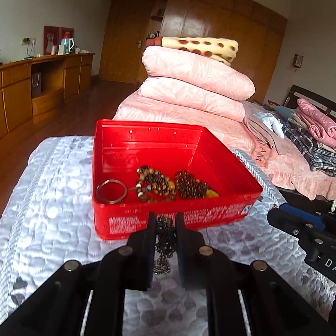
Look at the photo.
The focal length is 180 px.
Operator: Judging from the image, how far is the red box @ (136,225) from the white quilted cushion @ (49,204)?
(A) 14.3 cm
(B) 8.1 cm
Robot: (A)
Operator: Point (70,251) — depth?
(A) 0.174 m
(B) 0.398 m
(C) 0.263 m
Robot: (A)
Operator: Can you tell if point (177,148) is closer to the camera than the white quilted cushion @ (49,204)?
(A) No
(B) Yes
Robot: (A)
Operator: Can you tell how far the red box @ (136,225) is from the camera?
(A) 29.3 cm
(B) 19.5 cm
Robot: (B)
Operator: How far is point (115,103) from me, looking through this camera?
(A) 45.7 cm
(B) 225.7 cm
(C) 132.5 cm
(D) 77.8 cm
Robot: (B)
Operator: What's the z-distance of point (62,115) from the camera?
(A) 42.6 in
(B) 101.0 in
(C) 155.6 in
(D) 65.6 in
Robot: (D)
